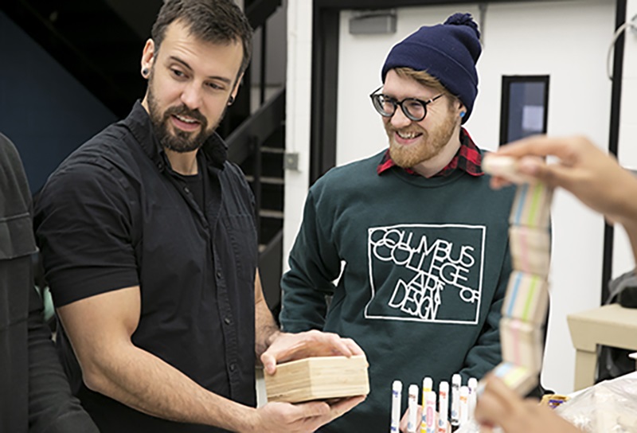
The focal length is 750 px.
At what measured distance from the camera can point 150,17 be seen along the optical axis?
5270 mm

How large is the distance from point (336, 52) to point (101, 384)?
3.34 m

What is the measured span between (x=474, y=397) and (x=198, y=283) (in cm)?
60

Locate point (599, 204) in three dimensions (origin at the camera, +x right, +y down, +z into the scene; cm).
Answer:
(20, -1, 52)

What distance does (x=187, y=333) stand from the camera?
1.53 metres

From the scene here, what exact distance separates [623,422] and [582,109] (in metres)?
2.85

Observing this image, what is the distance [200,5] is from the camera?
5.14 ft

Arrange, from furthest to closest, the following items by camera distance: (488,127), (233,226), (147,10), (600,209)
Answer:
(147,10)
(488,127)
(233,226)
(600,209)

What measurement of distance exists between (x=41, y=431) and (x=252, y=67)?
5775 millimetres

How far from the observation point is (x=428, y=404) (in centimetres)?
138

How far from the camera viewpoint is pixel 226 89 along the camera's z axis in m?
1.63

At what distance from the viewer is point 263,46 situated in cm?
538

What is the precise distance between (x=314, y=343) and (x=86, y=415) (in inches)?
17.8

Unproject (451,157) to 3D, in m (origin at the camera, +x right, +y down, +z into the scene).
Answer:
(0.33, -0.15, 1.85)

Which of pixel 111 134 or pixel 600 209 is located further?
pixel 111 134

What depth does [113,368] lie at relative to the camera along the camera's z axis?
137 centimetres

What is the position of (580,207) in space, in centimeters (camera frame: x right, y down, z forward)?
(131, -5, 372)

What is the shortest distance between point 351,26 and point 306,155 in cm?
80

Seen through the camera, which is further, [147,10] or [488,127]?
[147,10]

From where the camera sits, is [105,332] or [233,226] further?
[233,226]

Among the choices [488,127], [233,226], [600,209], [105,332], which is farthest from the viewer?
[488,127]

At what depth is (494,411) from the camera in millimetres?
520

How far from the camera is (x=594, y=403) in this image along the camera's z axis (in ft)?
3.90
